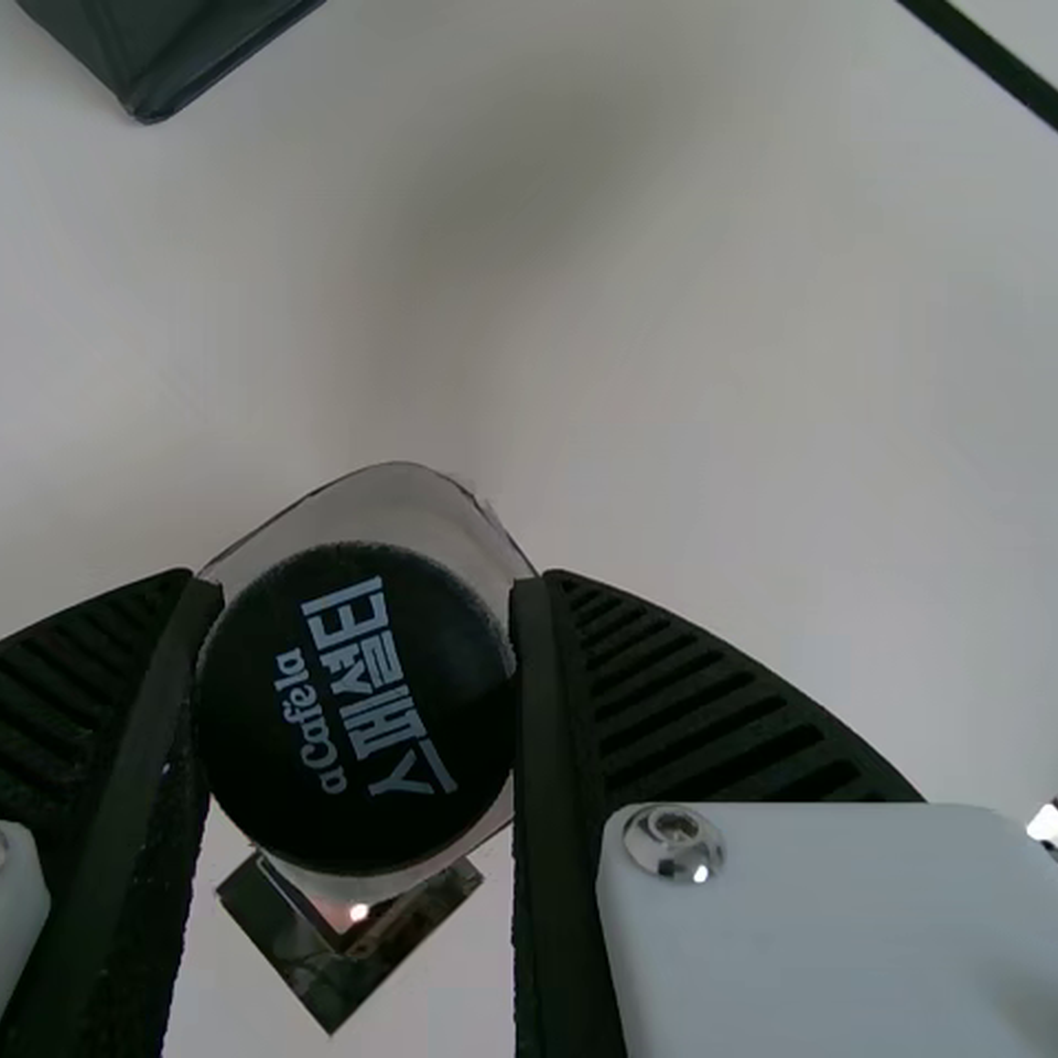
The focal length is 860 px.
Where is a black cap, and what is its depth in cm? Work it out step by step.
Position in the image: (355, 704)
Endpoints: (354, 543), (354, 873)
Span in pixels = 873 - 543 = 330 px
Actual span ≈ 4.1 cm
Distance = focal length × actual span / span in pixels = 860 × 4.1 / 330 = 10.7 cm
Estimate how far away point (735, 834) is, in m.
0.068
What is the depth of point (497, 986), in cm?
28.4
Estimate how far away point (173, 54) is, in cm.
33.1
